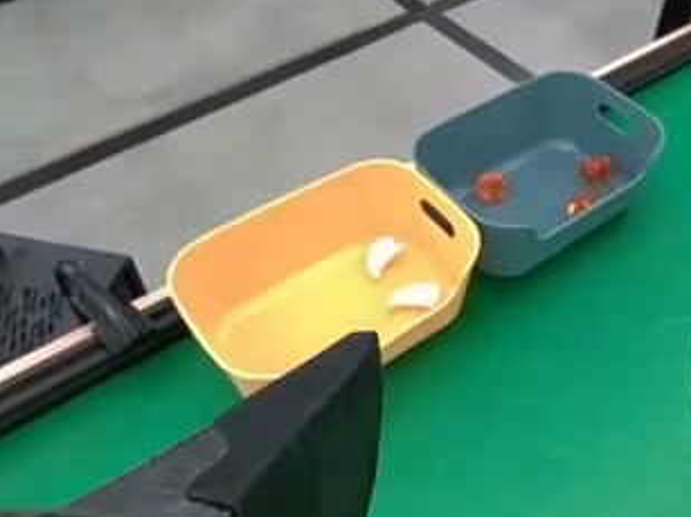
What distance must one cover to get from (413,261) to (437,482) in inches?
5.47

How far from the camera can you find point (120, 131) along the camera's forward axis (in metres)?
1.92

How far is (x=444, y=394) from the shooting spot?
404 mm

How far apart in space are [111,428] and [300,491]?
0.36 m

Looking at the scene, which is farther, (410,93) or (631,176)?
(410,93)

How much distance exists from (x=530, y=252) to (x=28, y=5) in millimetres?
2344

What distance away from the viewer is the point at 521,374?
0.41 meters

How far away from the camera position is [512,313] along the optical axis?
0.44 m

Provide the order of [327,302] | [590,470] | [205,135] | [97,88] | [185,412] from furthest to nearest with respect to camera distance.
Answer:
[97,88] > [205,135] > [327,302] > [185,412] > [590,470]

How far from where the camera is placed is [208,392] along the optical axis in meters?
0.42

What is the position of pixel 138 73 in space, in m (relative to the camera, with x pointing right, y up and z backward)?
(-0.549, 0.505, -2.091)

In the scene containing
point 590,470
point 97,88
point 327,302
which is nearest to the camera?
point 590,470

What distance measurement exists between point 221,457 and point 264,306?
0.38 metres

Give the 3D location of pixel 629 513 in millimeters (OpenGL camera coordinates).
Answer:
(140, -127, -345)

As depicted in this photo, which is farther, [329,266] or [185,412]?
[329,266]

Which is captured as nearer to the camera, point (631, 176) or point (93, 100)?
point (631, 176)

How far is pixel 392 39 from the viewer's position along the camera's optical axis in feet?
6.86

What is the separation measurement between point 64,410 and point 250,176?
4.494 ft

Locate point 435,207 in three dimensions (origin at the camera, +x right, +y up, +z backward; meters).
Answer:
(0.054, 0.030, -0.428)

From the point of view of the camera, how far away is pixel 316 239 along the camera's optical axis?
17.81 inches

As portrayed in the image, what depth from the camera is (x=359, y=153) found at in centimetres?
177.2

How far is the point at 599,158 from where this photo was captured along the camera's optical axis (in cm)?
49.1

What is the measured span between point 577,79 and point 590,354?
0.654ft
